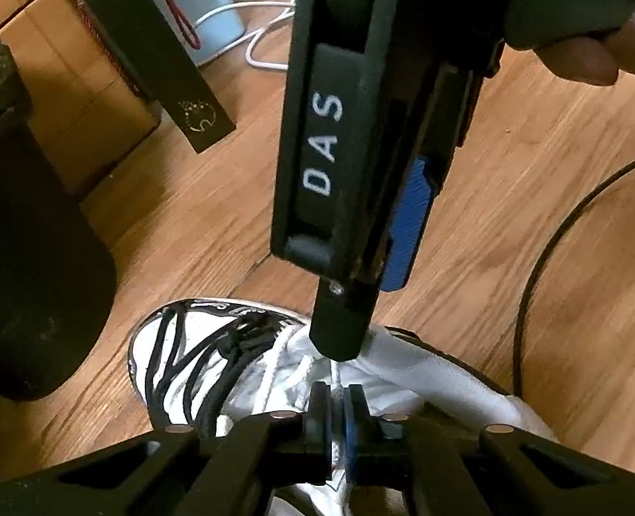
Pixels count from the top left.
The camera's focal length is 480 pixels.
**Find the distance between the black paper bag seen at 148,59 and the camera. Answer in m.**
0.42

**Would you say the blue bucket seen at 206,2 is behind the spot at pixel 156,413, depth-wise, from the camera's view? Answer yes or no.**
yes

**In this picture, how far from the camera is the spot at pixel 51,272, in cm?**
35

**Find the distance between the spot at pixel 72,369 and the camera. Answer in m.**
0.39

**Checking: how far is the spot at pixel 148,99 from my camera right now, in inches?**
23

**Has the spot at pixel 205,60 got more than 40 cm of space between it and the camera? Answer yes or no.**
yes

